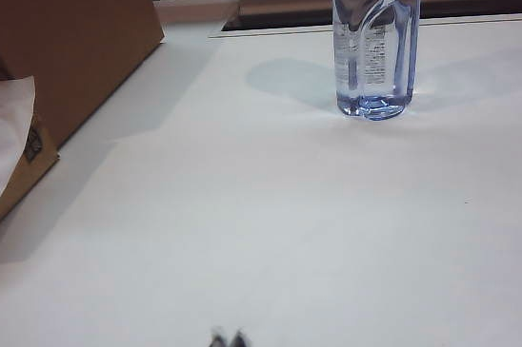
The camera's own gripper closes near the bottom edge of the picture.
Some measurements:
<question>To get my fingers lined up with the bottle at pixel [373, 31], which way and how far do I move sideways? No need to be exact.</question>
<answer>Just about 8 cm right.</answer>
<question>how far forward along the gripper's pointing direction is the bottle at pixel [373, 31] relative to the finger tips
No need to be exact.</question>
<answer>Roughly 25 cm.</answer>
